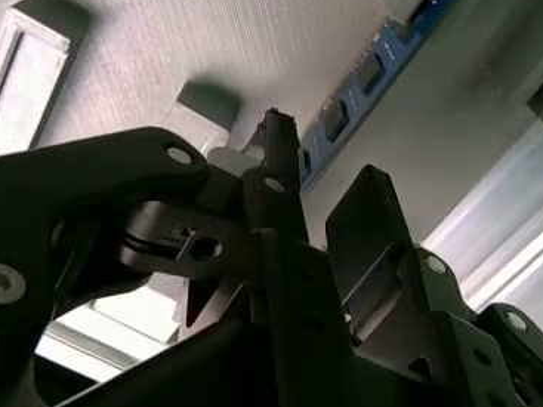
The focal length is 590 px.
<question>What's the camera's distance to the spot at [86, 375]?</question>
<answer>9.5 inches.</answer>
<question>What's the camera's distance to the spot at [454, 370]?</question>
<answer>3.5 inches.</answer>
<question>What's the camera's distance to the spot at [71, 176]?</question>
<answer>3.8 inches.</answer>
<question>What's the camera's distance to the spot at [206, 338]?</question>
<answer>3.3 inches.</answer>
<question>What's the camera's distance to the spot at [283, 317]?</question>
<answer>3.3 inches.</answer>
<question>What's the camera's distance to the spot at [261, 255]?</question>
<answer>3.7 inches.</answer>
